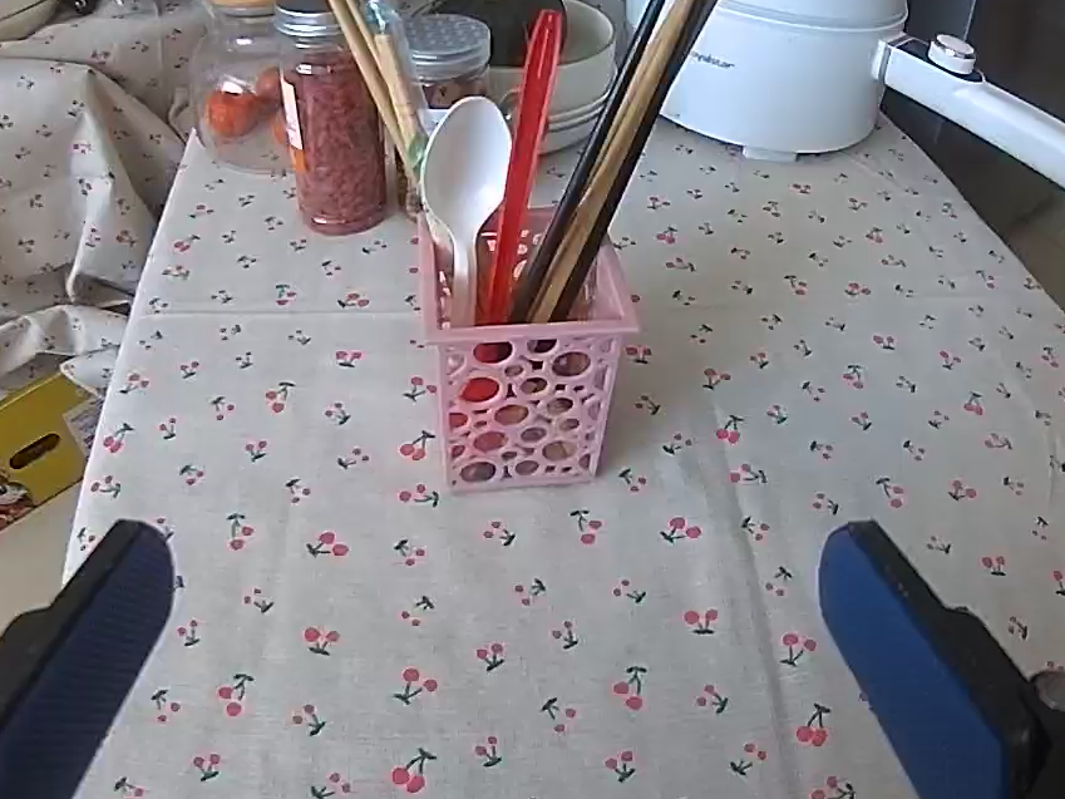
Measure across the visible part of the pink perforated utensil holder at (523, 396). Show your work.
True size ≈ 6.9 cm
Opposite edges: (437, 356), (626, 343)
Size in the image = √((626 - 437)² + (356 - 343)²) = 189 px
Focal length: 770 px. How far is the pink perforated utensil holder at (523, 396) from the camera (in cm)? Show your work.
Distance = focal length × true size / size in the image = 770 × 6.9 / 189 = 28.1 cm
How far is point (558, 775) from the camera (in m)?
0.237
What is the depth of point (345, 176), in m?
0.442
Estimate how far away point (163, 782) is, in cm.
22.6
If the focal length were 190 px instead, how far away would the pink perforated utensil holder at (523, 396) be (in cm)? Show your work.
Distance = focal length × true size / size in the image = 190 × 6.9 / 189 = 6.9 cm
